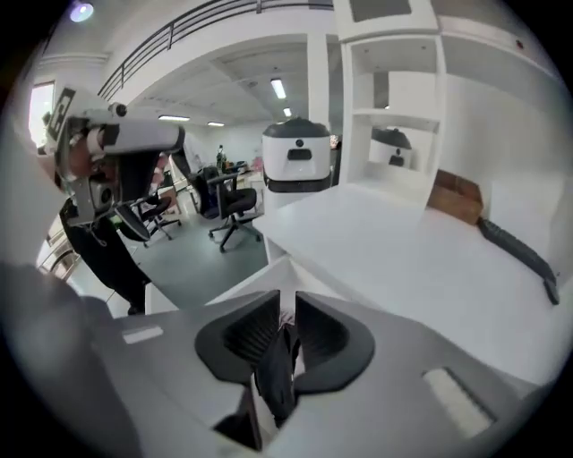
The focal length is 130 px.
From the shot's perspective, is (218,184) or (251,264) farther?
(251,264)

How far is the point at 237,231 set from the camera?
1.60 meters

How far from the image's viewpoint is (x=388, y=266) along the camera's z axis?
0.533 feet

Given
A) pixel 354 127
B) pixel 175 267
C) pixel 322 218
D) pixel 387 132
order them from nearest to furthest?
pixel 322 218 → pixel 354 127 → pixel 387 132 → pixel 175 267

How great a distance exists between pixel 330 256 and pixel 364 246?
0.06 meters

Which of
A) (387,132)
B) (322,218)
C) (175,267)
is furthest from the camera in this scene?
(175,267)

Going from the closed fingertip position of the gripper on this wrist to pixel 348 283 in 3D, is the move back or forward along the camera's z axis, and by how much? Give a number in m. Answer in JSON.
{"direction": "forward", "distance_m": 0.044}

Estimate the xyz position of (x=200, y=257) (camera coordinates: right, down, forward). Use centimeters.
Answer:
(-89.3, 31.7, 122.5)

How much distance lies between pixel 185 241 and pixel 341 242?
6.081ft

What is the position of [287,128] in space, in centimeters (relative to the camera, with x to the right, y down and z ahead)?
(-0.3, -64.4, 77.5)

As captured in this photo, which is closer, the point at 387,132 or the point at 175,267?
the point at 387,132

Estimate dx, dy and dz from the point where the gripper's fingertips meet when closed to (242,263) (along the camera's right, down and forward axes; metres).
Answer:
(-0.410, 0.283, 1.055)

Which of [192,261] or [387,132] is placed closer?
[387,132]

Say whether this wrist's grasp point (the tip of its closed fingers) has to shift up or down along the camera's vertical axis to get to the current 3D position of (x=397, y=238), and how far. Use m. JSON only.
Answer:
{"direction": "up", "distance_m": 0.031}

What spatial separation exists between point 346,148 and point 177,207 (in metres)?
3.07

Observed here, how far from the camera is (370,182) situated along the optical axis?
45.5 centimetres

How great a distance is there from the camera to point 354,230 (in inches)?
9.26

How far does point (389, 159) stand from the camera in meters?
0.81

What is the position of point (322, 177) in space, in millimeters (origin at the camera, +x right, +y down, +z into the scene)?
(252, -358, 944)

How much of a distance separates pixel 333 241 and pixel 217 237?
1.59 m

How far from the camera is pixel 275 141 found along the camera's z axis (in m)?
0.82

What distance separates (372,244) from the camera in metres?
0.20

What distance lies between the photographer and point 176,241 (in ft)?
4.75

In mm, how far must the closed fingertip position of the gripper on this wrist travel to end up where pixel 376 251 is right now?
165

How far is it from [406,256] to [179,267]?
1.59 meters

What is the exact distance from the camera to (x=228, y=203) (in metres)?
1.14

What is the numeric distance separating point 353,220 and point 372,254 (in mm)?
96
